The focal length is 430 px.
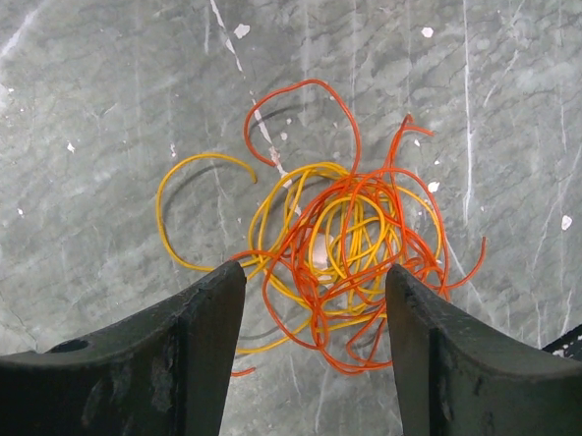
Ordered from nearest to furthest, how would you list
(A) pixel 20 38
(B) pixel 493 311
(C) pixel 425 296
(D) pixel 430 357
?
1. (D) pixel 430 357
2. (C) pixel 425 296
3. (A) pixel 20 38
4. (B) pixel 493 311

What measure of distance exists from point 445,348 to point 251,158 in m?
0.175

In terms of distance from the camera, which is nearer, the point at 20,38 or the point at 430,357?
the point at 430,357

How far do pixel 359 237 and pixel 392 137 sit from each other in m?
0.063

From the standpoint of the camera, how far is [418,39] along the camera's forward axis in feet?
0.824

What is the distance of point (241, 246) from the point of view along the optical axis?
0.233 meters

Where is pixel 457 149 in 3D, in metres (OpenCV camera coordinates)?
(0.105, -0.043, 0.258)

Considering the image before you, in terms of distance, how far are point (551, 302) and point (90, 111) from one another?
0.303 m

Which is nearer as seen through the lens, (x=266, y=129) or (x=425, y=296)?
(x=425, y=296)

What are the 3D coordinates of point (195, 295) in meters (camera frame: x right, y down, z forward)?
(-0.024, 0.020, 0.110)

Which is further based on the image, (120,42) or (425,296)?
(120,42)

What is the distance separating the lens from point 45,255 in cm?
21.5

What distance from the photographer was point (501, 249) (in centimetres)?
26.6

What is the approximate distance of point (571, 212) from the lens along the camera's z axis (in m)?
0.276

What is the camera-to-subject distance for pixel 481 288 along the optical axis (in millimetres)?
263

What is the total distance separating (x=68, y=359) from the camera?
2.64 inches

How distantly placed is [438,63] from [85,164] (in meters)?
0.207

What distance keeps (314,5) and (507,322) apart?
0.232 meters

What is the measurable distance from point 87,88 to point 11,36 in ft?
0.128

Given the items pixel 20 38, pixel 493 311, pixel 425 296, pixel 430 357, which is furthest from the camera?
pixel 493 311

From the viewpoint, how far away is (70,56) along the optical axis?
216mm

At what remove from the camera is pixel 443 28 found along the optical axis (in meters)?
0.255

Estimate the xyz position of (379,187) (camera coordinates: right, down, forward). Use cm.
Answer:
(4.9, -1.7, 22.9)
